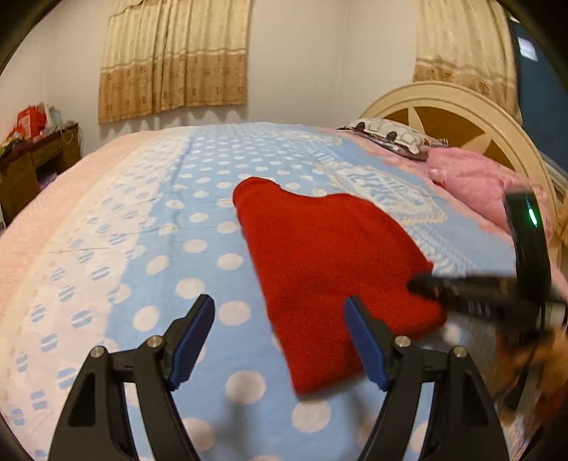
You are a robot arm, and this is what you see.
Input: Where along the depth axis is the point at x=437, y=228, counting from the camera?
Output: 35.9 centimetres
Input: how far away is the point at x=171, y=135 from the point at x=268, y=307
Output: 93.8 centimetres
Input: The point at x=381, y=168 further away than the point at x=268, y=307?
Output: yep
